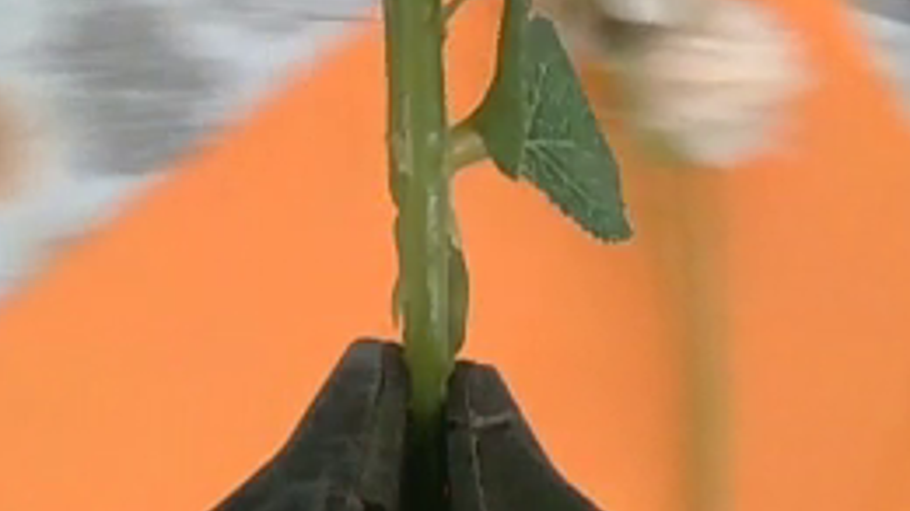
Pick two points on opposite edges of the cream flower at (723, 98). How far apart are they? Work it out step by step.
Real size ≈ 5.3 cm
Edges: (690, 27), (752, 157)
Size in pixels = √((752 - 690)² + (157 - 27)²) = 144 px
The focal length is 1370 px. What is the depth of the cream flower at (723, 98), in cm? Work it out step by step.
Depth = focal length × real size / size in pixels = 1370 × 5.3 / 144 = 50.4 cm
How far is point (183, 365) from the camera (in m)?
0.41
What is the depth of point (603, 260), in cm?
50.9
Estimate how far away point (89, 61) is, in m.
0.42
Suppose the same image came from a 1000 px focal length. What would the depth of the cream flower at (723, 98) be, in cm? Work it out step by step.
Depth = focal length × real size / size in pixels = 1000 × 5.3 / 144 = 36.8 cm
